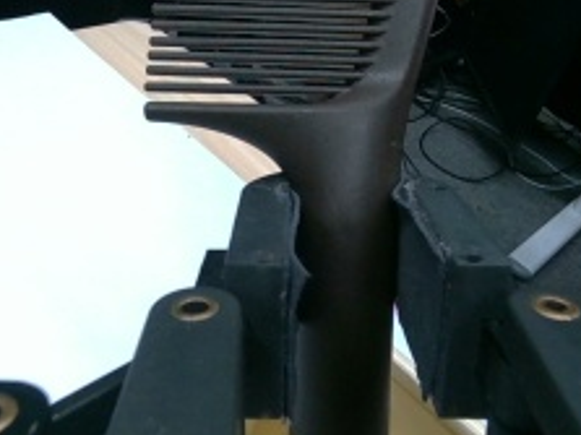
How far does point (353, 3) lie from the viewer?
0.081 metres

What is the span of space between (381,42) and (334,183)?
2.2cm

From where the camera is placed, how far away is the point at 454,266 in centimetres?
7.1

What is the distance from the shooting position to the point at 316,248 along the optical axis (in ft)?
0.294

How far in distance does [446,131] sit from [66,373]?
5.358 feet

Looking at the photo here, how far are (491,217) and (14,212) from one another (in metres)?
1.349

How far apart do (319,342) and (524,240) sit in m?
1.467

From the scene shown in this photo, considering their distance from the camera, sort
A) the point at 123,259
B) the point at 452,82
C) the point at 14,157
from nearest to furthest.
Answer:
the point at 123,259 → the point at 14,157 → the point at 452,82

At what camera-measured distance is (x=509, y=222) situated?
1.474m

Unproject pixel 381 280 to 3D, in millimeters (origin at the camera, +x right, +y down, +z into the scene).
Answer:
(14, 10, 90)

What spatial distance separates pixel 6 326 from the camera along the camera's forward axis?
26.1cm

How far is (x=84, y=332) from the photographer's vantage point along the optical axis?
267 millimetres

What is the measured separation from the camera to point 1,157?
1.113 feet

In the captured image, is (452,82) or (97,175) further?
(452,82)

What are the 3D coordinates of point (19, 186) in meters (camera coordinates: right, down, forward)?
(-0.156, -0.018, 0.326)

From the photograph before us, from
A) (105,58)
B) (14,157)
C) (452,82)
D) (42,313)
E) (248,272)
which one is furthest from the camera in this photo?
(452,82)

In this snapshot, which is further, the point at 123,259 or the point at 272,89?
the point at 123,259

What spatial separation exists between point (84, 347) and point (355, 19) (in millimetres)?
226

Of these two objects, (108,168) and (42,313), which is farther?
(108,168)

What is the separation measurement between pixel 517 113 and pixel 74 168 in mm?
1443

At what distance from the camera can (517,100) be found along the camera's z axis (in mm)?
1535

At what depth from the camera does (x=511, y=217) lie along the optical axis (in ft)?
4.901

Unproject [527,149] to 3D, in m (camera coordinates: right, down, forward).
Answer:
(0.738, -0.212, 1.743)
